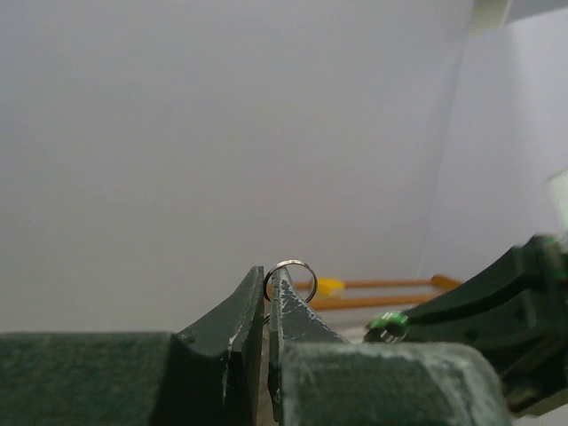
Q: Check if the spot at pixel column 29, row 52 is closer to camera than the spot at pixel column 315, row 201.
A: Yes
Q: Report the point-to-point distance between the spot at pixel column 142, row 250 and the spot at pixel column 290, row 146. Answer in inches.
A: 13.0 in
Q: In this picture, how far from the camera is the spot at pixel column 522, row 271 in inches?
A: 6.9 in
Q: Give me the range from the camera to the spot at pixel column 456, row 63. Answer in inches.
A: 35.0 in
